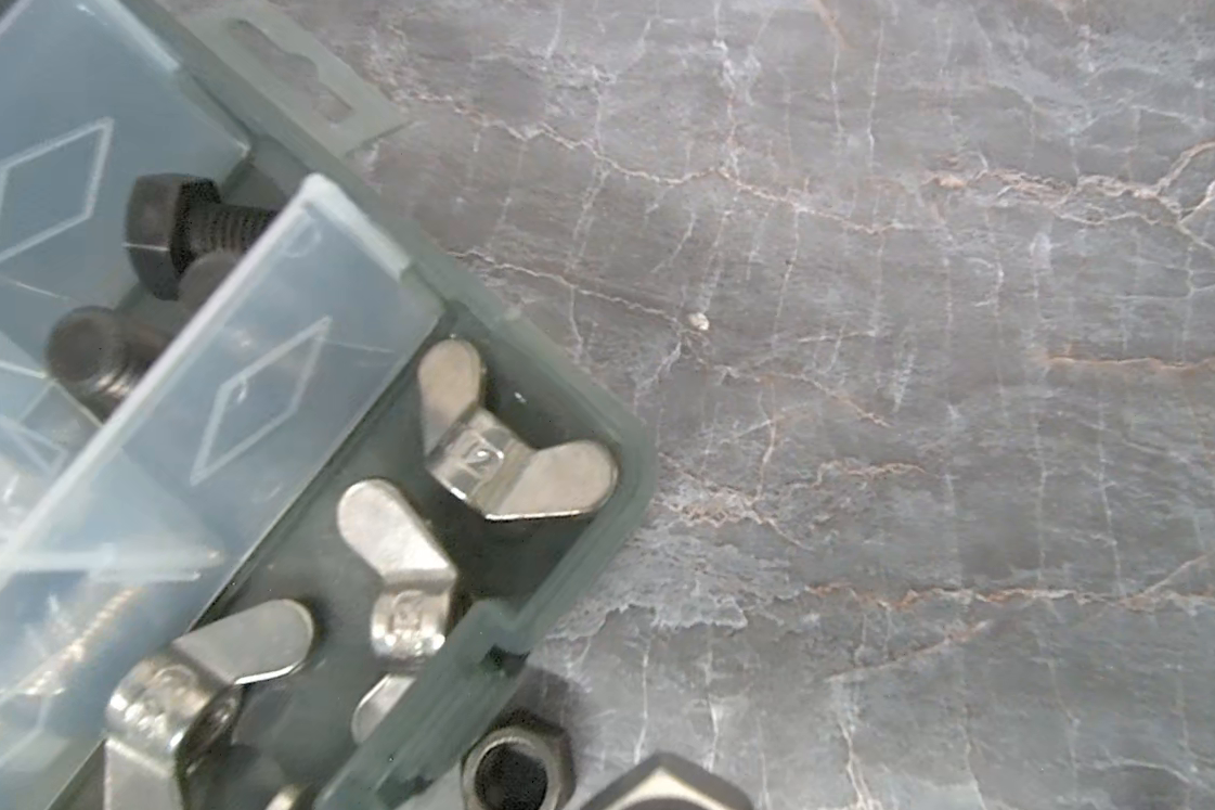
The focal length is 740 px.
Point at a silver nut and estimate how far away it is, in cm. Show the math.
Position in the image: (514, 771)
Opposite edges: (462, 788), (572, 771)
Apparent size = sqrt((572 - 462)**2 + (788 - 771)**2) = 111 px
Physical size ~ 2.2 cm
Depth = focal length * physical size / apparent size = 740 * 2.2 / 111 = 14.7 cm
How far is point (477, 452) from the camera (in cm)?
14.7
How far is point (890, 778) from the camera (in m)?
0.153
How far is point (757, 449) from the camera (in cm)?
16.4
